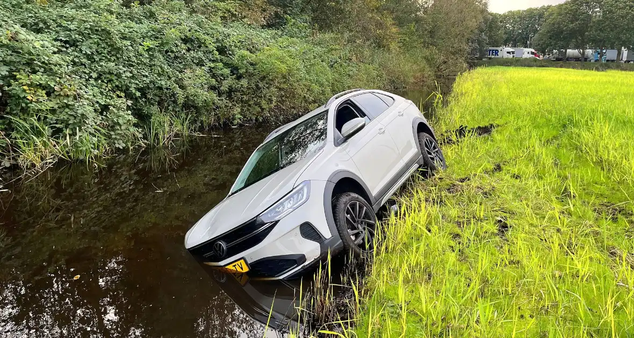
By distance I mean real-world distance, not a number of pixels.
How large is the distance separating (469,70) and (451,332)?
113 feet

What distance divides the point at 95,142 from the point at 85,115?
22.4 inches

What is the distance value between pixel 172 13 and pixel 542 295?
38.3 feet

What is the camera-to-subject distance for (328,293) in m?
2.80

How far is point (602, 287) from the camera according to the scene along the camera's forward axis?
7.63 feet

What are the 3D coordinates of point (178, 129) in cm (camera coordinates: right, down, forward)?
(-358, -103, 924)

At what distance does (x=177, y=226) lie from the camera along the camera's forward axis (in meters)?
4.57

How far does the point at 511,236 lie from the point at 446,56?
31953mm

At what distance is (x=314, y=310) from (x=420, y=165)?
279 centimetres

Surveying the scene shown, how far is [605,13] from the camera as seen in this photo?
48688 millimetres

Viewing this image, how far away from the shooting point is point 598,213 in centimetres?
353

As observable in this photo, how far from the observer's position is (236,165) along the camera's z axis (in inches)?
285

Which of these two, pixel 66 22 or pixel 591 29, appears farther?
pixel 591 29

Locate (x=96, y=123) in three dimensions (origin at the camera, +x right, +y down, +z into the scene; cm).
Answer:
(-456, -95, 743)

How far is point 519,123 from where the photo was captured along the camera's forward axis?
6938 mm

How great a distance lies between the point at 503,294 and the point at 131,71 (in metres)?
8.83

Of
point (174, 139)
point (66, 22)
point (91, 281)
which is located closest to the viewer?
point (91, 281)

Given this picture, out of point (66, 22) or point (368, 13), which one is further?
point (368, 13)

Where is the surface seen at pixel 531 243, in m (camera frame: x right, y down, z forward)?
(1.78, 0.62, 2.98)

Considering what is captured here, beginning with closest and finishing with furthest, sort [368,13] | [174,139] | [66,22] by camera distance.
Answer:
[66,22]
[174,139]
[368,13]

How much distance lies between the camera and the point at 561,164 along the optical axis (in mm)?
4820

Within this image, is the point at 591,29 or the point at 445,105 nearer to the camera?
the point at 445,105

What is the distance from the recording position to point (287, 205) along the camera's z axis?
9.76ft
